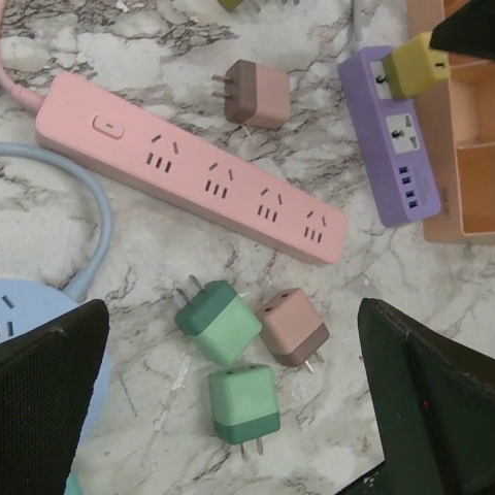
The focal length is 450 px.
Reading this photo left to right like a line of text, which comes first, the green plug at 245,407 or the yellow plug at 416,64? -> the green plug
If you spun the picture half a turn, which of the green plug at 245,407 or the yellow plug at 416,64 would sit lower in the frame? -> the yellow plug
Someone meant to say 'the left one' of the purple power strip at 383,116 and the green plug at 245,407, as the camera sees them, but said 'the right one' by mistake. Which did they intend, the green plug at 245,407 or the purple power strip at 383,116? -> the green plug
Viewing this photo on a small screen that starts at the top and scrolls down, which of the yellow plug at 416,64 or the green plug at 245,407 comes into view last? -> the green plug
